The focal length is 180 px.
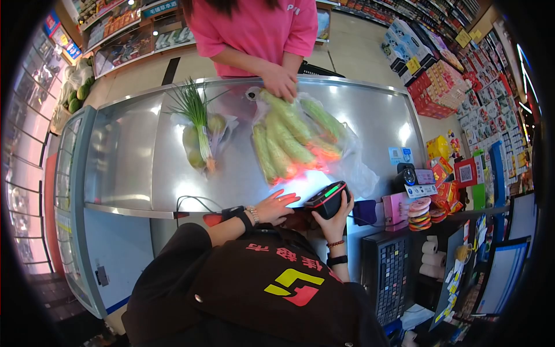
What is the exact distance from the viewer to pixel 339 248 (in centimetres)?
45.4

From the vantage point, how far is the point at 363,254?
538 millimetres

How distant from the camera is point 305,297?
0.678 ft

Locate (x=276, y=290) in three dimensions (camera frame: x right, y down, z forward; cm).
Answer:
(0.1, 17.4, 19.9)

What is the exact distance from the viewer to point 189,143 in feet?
1.727

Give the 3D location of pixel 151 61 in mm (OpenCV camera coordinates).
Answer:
(-1648, -1361, 1644)

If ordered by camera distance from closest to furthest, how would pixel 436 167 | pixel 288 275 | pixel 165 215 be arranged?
pixel 288 275 → pixel 165 215 → pixel 436 167

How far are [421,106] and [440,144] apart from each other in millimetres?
1475

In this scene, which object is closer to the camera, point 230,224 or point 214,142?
point 230,224

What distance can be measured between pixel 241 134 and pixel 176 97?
340 millimetres

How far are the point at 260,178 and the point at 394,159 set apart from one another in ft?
1.911

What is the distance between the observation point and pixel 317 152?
1.705 ft

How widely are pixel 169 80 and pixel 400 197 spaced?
2223 mm

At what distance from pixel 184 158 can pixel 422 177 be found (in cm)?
96.1

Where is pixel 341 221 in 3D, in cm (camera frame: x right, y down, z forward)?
(19.2, 17.0, 47.9)

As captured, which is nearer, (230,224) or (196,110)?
(230,224)

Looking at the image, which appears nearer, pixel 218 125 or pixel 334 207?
pixel 334 207

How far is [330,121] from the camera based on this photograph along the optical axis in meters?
0.578

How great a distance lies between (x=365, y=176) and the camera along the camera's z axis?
1.841ft

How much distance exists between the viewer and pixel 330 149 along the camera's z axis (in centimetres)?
59.0

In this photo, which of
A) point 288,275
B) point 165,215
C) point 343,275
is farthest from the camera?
point 165,215

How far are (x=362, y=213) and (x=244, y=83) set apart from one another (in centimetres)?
67.2

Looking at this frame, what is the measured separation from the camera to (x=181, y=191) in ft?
1.837
